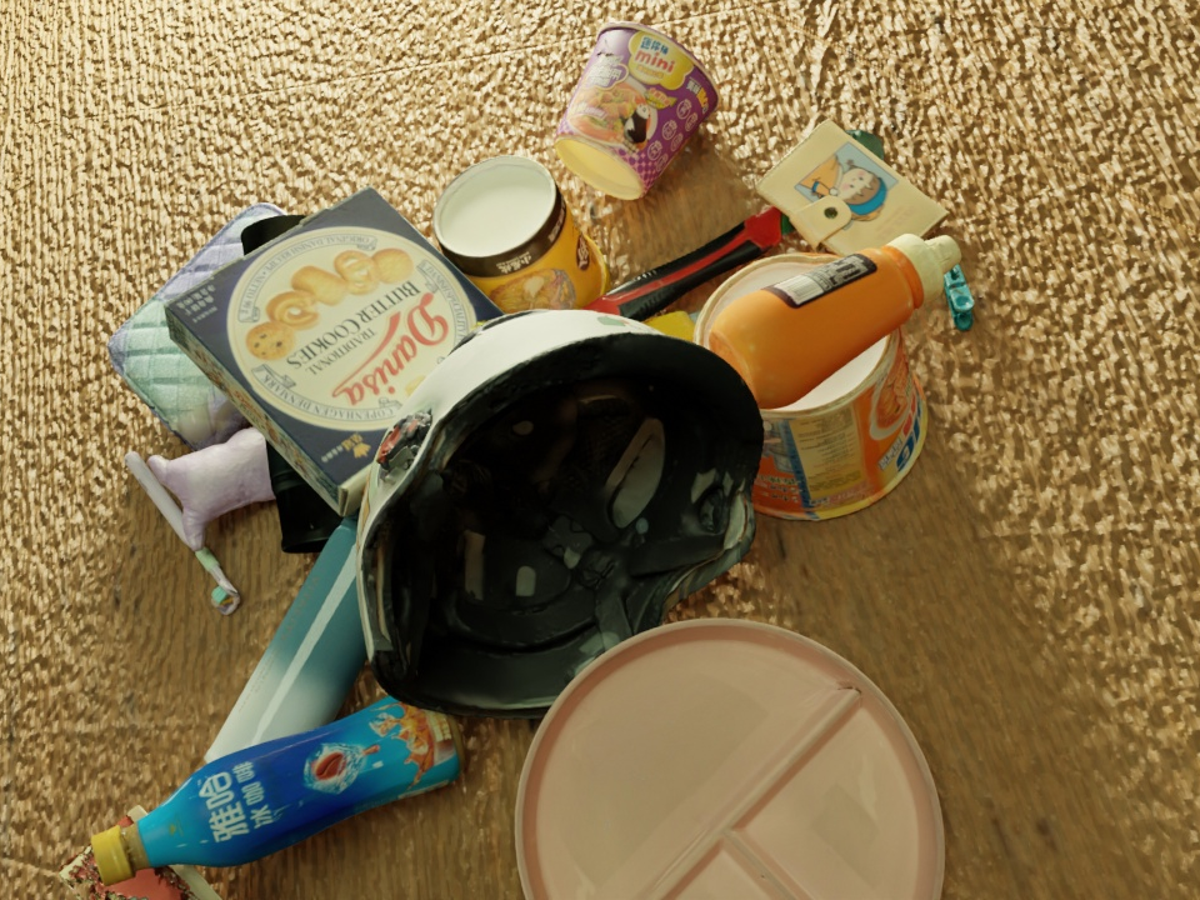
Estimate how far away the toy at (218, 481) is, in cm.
87.5
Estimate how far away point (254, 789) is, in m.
0.657
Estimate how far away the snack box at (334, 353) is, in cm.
77.9
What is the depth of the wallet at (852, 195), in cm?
82.1
